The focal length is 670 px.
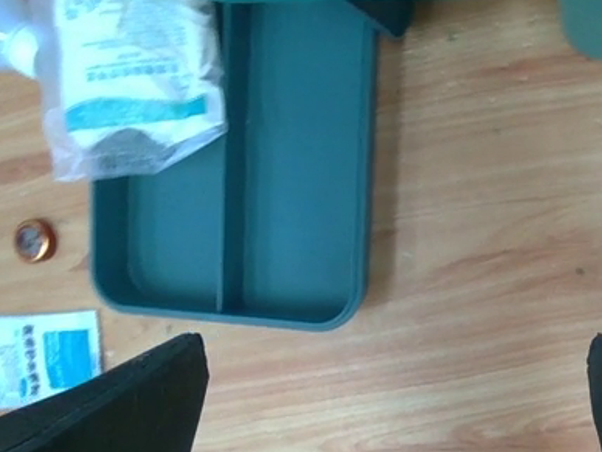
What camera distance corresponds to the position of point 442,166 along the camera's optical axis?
1.116ft

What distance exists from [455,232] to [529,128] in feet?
0.21

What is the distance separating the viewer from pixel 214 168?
1.274 ft

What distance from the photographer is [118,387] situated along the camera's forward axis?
11.3 cm

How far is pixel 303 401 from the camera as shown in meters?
0.37

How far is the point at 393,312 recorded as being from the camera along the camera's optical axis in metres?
0.35

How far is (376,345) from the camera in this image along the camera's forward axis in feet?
1.17

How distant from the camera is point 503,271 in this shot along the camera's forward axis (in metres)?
0.33

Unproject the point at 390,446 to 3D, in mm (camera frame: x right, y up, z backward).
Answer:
(49, -120, -355)

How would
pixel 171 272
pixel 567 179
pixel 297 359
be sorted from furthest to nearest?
pixel 171 272 → pixel 297 359 → pixel 567 179

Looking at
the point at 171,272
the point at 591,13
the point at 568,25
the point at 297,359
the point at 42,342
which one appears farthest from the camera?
the point at 42,342

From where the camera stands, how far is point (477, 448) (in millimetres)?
337

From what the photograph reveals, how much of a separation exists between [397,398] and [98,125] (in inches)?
8.31

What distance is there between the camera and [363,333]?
360 millimetres

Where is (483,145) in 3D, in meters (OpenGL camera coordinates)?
(0.093, 0.041, -0.332)

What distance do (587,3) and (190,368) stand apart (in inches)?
7.11

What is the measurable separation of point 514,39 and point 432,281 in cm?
13.0

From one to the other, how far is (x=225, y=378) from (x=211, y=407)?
0.02 metres

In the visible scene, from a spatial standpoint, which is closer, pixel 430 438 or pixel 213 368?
pixel 430 438

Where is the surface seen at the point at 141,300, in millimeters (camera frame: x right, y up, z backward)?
(-89, -43, -404)

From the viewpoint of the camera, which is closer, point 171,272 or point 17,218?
point 171,272

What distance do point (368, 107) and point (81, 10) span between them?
0.517 feet

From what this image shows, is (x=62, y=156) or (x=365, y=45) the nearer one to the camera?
(x=365, y=45)
